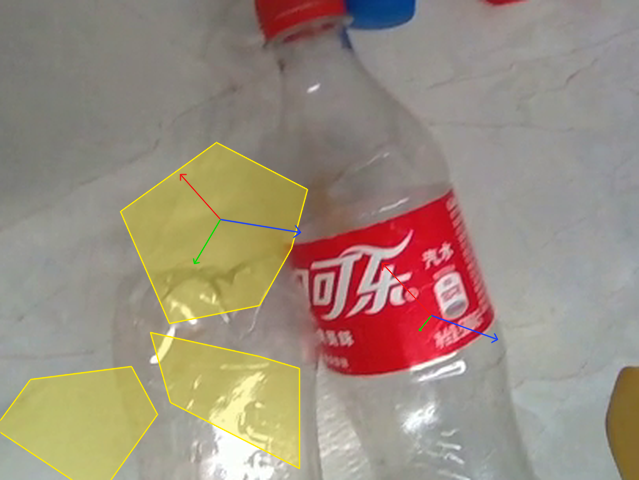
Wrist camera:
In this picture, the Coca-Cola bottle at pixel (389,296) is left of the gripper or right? I'd say right.
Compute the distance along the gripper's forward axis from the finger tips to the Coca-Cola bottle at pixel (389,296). Something like 91 mm.
